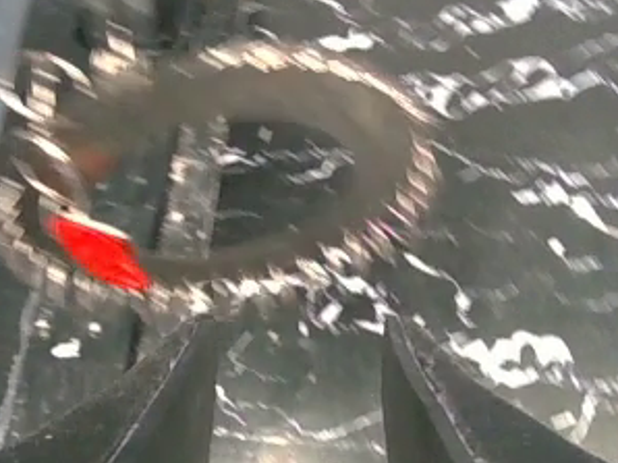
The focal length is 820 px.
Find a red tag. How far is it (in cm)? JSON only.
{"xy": [100, 252], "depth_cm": 22.9}
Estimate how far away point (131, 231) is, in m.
0.490
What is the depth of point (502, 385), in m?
0.411
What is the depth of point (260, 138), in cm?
49.2
